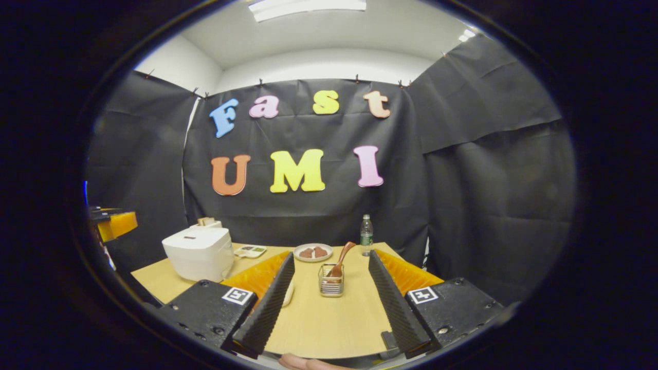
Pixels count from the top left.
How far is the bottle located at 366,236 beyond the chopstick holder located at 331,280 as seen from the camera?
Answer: 321 millimetres
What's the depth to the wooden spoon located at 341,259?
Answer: 493 millimetres
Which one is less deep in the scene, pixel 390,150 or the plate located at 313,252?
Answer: The plate located at 313,252
